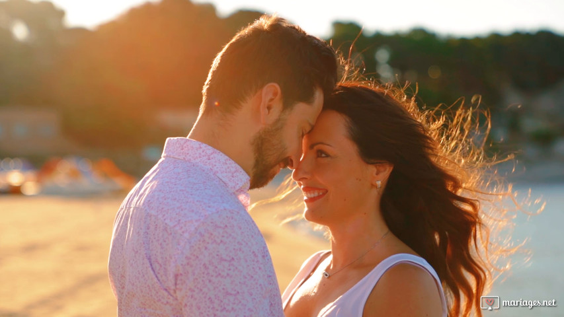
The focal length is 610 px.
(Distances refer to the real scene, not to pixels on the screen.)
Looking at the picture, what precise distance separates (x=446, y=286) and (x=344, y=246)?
50cm

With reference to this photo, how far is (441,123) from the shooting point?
129 inches

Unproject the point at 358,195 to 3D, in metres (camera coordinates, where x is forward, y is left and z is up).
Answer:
(2.81, -0.35, -0.17)

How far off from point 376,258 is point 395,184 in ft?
1.59

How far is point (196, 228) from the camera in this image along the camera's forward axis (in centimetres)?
151

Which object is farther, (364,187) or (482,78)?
(482,78)

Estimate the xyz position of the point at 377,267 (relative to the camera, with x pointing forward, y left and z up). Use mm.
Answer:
(2457, -385, -436)

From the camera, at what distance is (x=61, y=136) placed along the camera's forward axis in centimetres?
4894

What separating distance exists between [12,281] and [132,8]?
193ft

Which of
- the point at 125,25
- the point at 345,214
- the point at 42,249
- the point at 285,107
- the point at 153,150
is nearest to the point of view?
the point at 285,107

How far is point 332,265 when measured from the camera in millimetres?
2916

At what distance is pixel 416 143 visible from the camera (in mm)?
2900

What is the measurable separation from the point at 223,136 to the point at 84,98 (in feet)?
169

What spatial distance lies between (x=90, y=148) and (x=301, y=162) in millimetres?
48609

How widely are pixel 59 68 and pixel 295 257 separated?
46.6 metres

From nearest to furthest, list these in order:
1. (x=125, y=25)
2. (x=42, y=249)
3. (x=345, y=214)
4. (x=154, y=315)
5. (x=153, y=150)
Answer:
(x=154, y=315) < (x=345, y=214) < (x=42, y=249) < (x=153, y=150) < (x=125, y=25)

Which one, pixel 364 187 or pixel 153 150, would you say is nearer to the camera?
pixel 364 187

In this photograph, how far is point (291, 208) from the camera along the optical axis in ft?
12.3

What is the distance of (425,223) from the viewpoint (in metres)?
2.89

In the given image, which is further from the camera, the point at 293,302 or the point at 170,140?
the point at 293,302

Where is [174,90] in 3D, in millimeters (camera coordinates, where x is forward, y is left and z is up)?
(57344, 10092, 6346)

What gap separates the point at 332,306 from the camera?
250cm

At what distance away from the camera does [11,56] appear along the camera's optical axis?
180 ft
